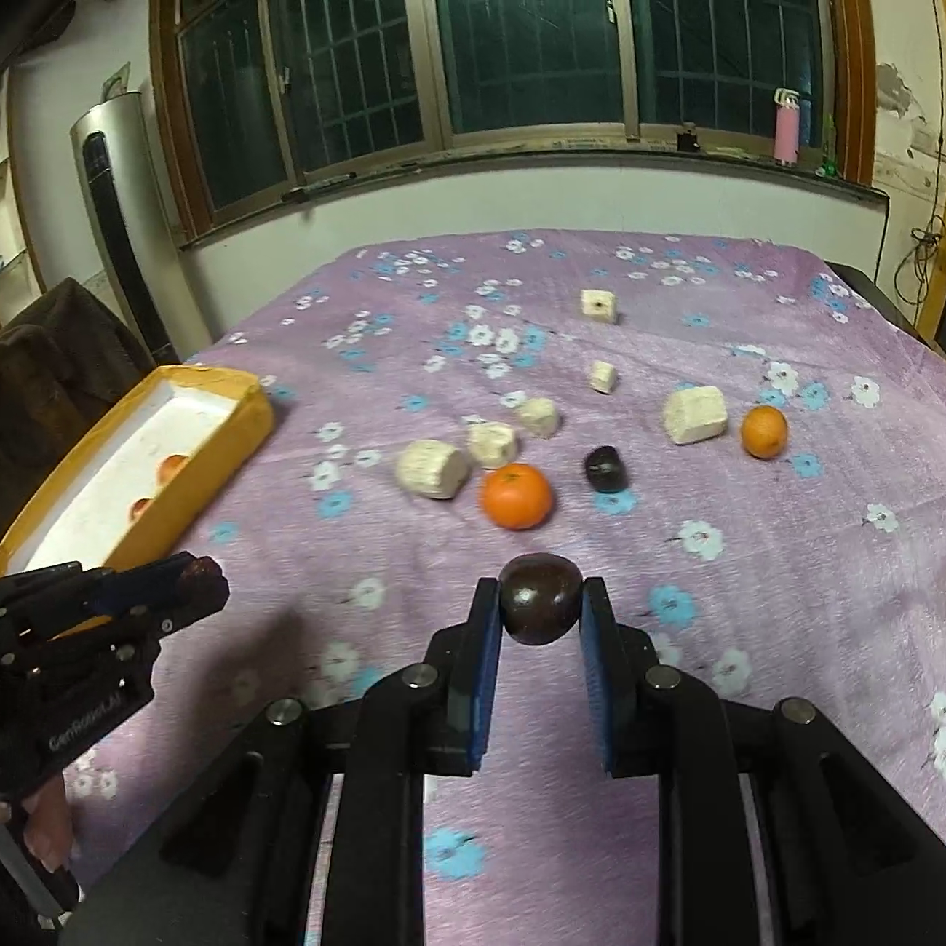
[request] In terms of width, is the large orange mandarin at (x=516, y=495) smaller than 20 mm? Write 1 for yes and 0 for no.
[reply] 0
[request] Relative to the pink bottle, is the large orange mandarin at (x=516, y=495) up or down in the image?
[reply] down
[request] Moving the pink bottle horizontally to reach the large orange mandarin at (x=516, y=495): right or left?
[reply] left
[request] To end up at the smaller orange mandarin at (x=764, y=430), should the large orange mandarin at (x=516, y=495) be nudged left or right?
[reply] right
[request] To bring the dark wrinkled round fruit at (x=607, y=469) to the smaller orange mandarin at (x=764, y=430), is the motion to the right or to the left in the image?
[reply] right
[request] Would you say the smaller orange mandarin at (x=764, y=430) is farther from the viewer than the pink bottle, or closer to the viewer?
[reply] closer
